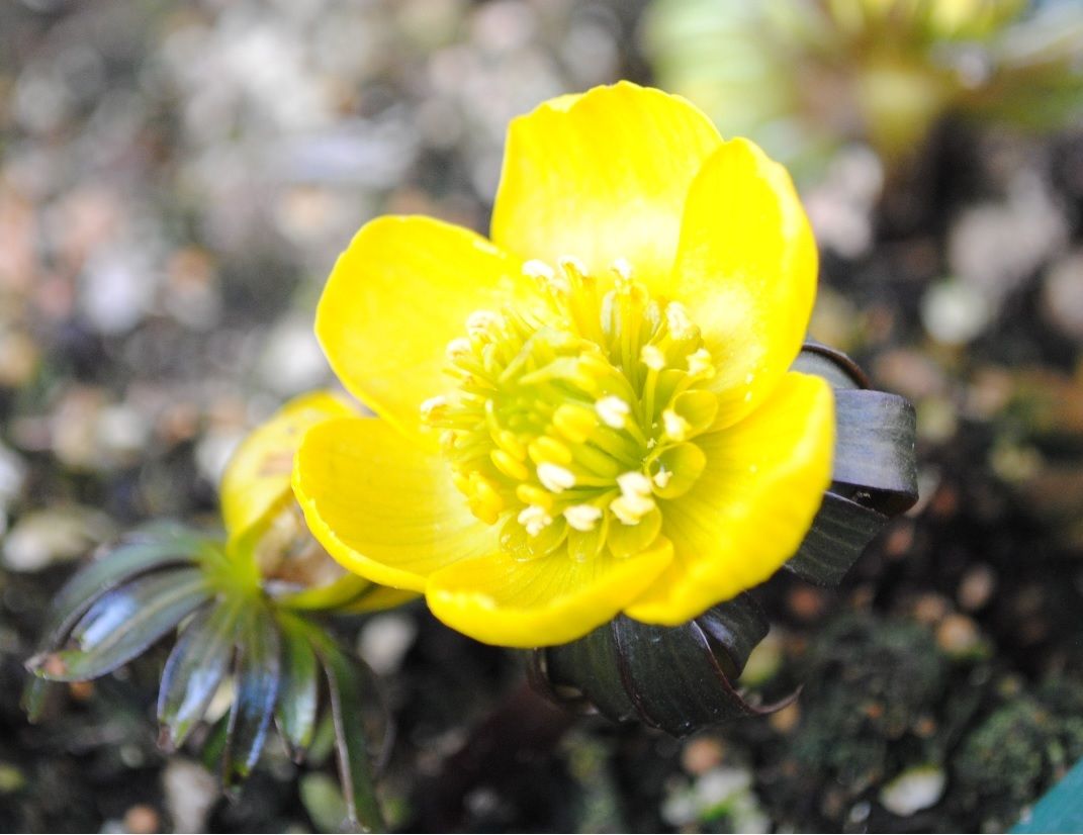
### how wide the yellow flower located at [579, 381] is? (in metres) Answer in JSON.
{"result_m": 0.029}

### So how far away from us is the yellow petal located at [745, 273] in this picture? (in metres) Answer in JSON.
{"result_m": 0.079}

### Give your best guess for how wide the flower center located at [575, 412] is. (in metres) Answer in JSON.
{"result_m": 0.014}

### How much is the distance from the flower center located at [575, 412] to the yellow flower located at [579, 381]? (in metres) Answer in JSON.
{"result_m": 0.002}

